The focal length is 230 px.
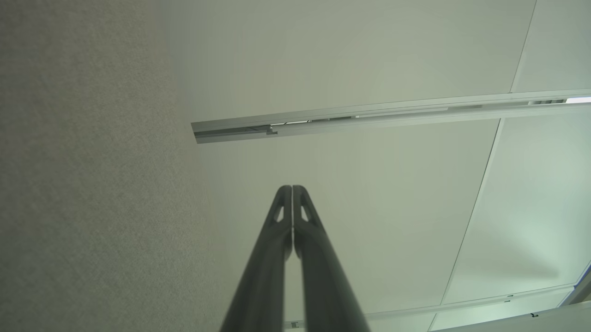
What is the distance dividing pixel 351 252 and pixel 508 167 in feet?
2.093

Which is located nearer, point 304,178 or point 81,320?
point 81,320

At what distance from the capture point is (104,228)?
0.168m

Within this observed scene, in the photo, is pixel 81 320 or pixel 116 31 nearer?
pixel 81 320

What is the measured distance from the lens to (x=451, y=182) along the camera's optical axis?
2.556 feet

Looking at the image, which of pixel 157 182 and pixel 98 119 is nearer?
pixel 98 119

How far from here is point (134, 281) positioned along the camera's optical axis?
0.193 meters

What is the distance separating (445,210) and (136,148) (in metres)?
0.952

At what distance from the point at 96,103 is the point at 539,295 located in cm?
181.8

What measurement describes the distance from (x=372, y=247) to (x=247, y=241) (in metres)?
0.497

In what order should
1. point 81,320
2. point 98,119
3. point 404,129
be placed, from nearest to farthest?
point 81,320
point 98,119
point 404,129

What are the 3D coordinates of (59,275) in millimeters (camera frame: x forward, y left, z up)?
(131, 145, -62)

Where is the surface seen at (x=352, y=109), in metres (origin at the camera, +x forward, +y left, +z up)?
(0.681, -0.173, 0.200)

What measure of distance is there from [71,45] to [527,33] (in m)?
0.966

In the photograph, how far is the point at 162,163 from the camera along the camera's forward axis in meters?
0.263

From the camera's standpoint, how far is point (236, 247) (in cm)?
88.2

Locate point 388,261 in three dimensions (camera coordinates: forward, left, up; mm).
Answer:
(933, -387, -361)

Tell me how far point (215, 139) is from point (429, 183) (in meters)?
0.739

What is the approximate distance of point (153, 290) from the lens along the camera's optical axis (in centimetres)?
21.7

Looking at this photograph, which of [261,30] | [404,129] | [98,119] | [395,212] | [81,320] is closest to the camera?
[81,320]

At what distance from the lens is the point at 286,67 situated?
0.619 m

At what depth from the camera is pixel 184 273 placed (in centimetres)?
28.4

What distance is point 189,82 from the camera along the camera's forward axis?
0.620 m
